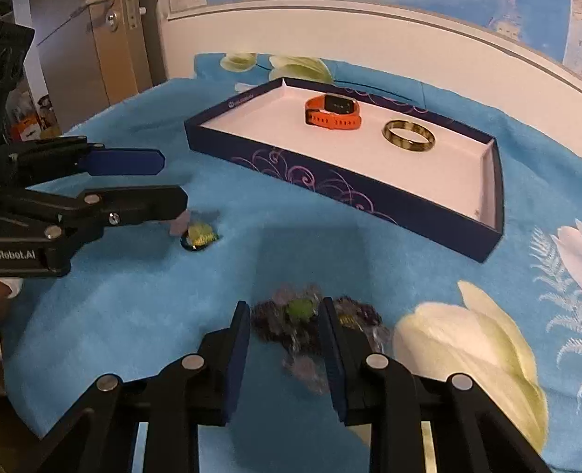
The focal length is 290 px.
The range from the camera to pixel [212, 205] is 216 mm.
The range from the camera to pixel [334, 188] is 210 mm.
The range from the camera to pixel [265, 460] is 98 mm.
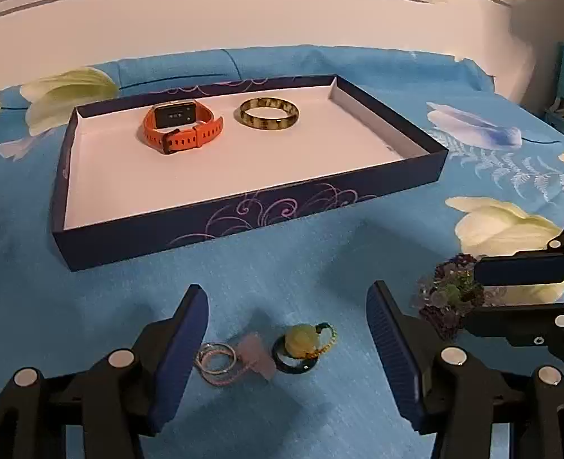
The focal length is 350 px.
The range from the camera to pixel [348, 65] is 451 mm.
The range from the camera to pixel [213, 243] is 210 mm.
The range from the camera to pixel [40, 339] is 143 mm.
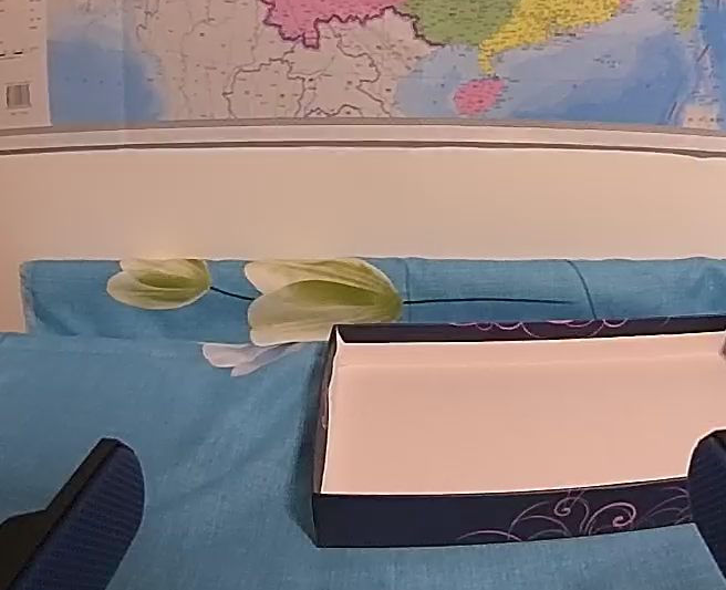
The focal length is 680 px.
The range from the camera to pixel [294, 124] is 516 mm.
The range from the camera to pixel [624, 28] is 471 mm.
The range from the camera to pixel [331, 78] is 501 mm.
